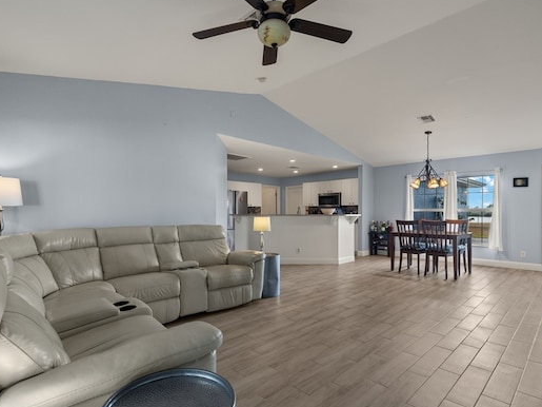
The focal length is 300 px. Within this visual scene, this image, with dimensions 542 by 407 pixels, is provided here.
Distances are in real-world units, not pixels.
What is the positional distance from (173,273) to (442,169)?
6.50 meters

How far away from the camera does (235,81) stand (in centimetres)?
420

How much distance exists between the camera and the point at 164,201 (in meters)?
4.12

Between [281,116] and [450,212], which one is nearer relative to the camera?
[281,116]

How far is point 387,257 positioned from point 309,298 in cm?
417

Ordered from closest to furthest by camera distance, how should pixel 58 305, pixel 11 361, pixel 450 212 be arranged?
1. pixel 11 361
2. pixel 58 305
3. pixel 450 212

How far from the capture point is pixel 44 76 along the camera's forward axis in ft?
10.9

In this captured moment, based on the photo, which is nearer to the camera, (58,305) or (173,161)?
(58,305)

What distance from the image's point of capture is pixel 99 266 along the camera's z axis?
313cm

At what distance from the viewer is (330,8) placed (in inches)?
106

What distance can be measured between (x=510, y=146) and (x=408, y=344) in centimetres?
532

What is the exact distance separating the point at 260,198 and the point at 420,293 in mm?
5772

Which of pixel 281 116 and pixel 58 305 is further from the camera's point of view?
pixel 281 116

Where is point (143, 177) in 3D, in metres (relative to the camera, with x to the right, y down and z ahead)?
(-1.69, -0.34, 3.94)

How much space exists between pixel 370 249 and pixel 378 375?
6023 millimetres

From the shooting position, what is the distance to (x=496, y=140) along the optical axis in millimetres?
5631

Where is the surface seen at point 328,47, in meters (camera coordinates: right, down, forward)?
(0.66, -1.77, 3.41)

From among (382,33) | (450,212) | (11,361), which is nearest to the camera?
(11,361)

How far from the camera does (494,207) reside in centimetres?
616

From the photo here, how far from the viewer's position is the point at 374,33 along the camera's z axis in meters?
3.19

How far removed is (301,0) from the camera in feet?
6.49

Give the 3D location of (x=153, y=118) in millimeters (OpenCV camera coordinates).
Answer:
(-1592, -1142, 4016)

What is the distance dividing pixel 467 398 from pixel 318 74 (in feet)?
12.9
